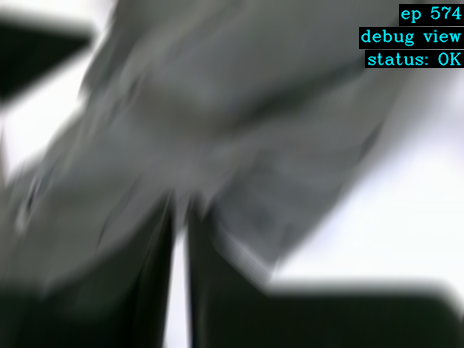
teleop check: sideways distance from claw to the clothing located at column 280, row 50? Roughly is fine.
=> Right 42 mm
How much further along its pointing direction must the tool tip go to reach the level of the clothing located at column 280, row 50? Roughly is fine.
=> Roughly 85 mm
